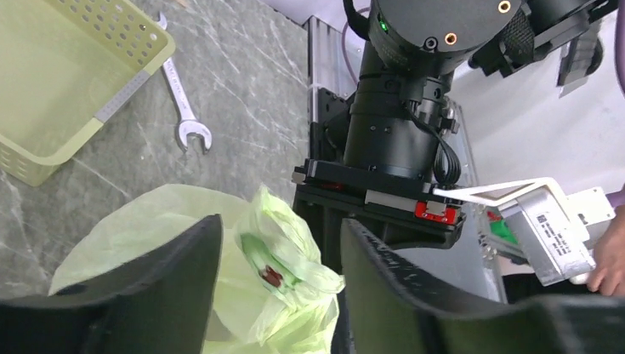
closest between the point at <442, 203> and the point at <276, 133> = The point at <442, 203>.
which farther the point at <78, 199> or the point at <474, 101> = The point at <474, 101>.
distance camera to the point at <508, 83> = 1.249 m.
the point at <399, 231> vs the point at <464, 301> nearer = The point at <464, 301>.
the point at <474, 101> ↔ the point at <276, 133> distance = 0.967 m.
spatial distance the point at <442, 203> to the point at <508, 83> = 1.252 m.
